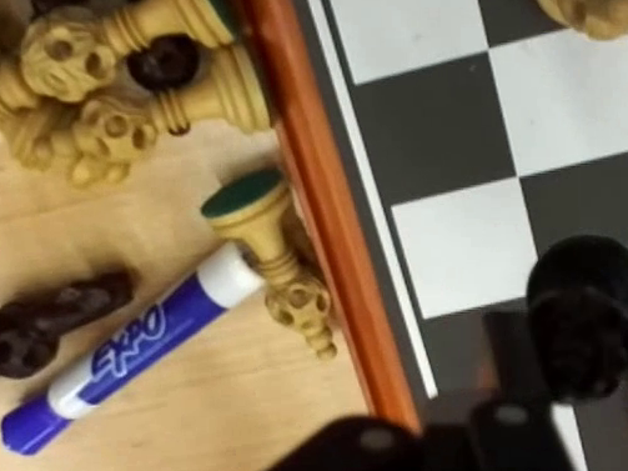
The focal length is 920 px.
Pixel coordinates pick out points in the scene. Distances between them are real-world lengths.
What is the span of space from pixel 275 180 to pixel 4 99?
3.09 inches

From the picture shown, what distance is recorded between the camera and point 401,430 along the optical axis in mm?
119

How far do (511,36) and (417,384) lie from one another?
0.12 m

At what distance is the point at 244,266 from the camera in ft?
0.97

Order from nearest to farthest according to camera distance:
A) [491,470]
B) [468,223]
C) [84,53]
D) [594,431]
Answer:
1. [491,470]
2. [84,53]
3. [468,223]
4. [594,431]

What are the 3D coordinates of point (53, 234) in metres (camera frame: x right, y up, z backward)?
(-0.087, 0.000, -0.321)

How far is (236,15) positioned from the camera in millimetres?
268

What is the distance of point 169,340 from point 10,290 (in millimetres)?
62

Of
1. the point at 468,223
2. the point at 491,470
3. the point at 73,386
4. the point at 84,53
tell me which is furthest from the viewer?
the point at 73,386

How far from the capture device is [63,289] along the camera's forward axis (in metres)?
0.31

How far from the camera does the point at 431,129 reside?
27.0cm

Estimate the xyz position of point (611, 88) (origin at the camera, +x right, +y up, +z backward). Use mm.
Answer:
(86, 43, -258)

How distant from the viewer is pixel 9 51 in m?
0.29

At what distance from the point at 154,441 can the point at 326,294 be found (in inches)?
3.89

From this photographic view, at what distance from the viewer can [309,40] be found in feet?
0.87

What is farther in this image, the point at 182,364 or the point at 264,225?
the point at 182,364

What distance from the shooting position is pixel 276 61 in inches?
10.72

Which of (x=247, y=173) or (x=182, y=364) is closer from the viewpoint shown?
(x=247, y=173)

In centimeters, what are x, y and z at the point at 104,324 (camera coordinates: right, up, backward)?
(-7.2, -3.1, -32.9)

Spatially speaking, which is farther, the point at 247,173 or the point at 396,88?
the point at 247,173

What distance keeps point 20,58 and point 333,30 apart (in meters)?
0.09

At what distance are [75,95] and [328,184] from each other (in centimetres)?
7.6

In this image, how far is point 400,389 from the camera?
0.999ft
